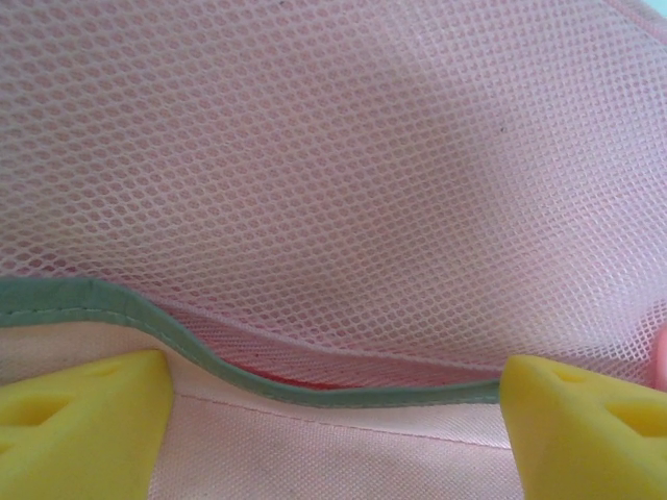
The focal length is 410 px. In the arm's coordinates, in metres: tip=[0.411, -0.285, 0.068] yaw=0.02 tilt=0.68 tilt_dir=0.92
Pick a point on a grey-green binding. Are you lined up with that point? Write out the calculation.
Grey-green binding: at (208, 359)
Spot straight below the gripper: (331, 373)
Offset right in the image: about -0.028 m
Offset up in the image: about 0.006 m
Image right, in the arm's axes = (cos(yaw), sin(yaw)) = (cos(0.02), sin(0.02)) = (1.000, 0.020)
Image up, in the arm's axes = (-sin(yaw), cos(yaw)) = (-0.020, 1.000)
Move = offset right * image right + offset up * image up = -0.028 * (1.000, 0.020) + 0.006 * (-0.020, 1.000) = (-0.028, 0.005) m
Target = tip + move = (0.411, -0.285) + (-0.028, 0.005) = (0.383, -0.280) m
Distance to move = sqrt((-0.028)^2 + 0.005^2) = 0.028 m
Lined up (within 0.02 m)? 0.028 >= 0.02, so no
